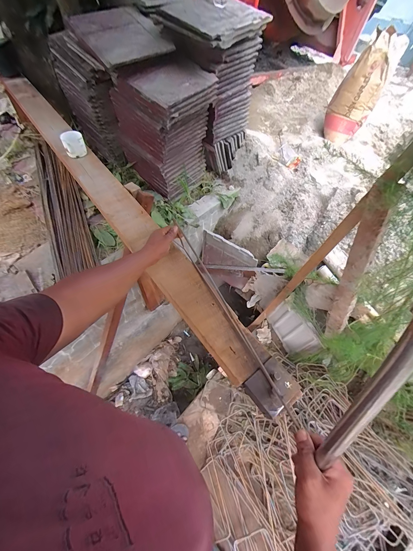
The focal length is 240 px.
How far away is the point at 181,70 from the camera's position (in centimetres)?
114.1

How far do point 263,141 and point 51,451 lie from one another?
1.844m

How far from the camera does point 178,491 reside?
12.18 inches

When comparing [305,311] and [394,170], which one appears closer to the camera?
[394,170]

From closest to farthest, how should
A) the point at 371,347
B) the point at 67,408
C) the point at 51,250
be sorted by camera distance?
the point at 67,408 → the point at 371,347 → the point at 51,250

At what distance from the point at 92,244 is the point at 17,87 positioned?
1.153m

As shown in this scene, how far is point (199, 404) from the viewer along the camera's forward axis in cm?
129.9

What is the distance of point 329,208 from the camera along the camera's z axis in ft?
4.351

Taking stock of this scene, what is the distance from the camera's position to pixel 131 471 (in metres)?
0.265

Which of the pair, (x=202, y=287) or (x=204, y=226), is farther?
(x=204, y=226)

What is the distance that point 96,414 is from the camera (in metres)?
0.279

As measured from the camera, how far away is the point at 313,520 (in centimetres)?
29.6

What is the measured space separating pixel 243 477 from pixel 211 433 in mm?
227

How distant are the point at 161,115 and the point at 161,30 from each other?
41.2 centimetres

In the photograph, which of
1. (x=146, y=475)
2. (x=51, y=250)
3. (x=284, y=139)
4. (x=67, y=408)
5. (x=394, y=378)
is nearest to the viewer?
(x=394, y=378)

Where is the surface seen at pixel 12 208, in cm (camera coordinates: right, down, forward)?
(-115.8, -40.4, 141.1)

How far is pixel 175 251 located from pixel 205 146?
0.980 meters

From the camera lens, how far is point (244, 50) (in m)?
1.158

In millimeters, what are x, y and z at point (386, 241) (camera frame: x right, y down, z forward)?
(523, -100, 687)

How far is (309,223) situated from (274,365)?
1.084 meters

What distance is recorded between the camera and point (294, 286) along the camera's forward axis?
3.469 ft

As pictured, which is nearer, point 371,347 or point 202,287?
point 202,287

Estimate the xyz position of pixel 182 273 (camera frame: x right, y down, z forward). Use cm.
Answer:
(-7.2, -0.7, 70.1)
